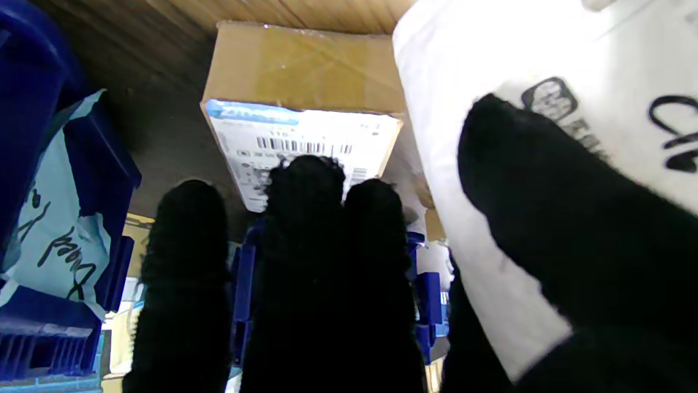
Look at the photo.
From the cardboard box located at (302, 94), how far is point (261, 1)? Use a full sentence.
The actual distance between the cardboard box located at (302, 94) and point (261, 1) is close to 1.6 inches.
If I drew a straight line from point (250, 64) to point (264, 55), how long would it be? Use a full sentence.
The distance from point (250, 64) to point (264, 55) is 0.3 inches.
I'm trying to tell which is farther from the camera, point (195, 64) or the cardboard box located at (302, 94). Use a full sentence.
Comparing how far point (195, 64) and the cardboard box located at (302, 94) are from the camera, the farther is point (195, 64).
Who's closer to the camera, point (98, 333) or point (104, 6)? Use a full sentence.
Out of point (98, 333) and point (104, 6), closest to the camera is point (104, 6).
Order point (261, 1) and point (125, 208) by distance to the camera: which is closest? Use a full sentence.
Comparing point (261, 1) with point (125, 208), the nearer to the camera is point (261, 1).
